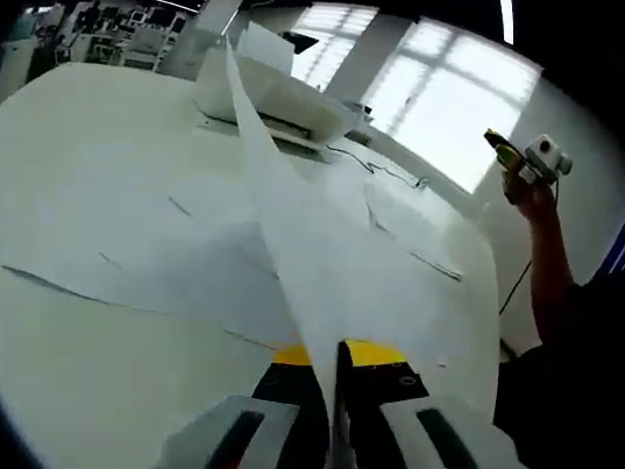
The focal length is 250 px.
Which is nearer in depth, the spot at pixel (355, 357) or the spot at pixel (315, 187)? The spot at pixel (355, 357).
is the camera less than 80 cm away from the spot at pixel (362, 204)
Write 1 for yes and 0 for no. 1
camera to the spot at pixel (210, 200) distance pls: About 22.3 cm.
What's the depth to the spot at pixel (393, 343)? About 18.3 cm.
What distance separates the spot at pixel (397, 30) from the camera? About 220.9 cm.
